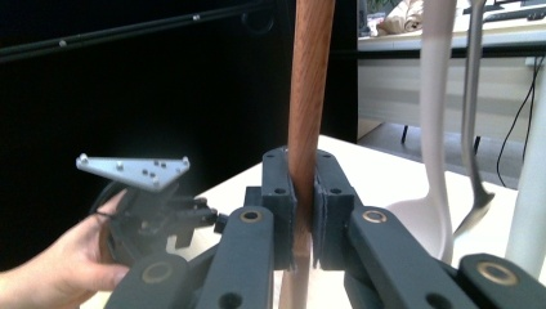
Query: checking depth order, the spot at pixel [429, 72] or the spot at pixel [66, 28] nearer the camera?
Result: spot at pixel [429, 72]
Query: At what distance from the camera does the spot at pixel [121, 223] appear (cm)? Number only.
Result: 24.1
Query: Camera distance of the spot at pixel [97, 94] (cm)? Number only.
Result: 108.3
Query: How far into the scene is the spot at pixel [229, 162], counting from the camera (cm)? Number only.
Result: 156.6
